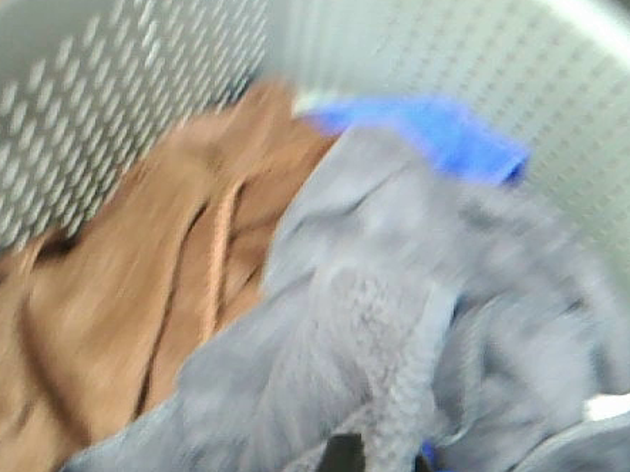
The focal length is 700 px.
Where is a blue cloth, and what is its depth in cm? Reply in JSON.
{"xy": [440, 125], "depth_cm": 32.0}
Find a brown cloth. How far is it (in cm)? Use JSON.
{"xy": [73, 334], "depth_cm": 24.8}
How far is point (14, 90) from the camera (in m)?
0.20
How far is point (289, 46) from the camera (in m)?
0.32
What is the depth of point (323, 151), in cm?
28.0
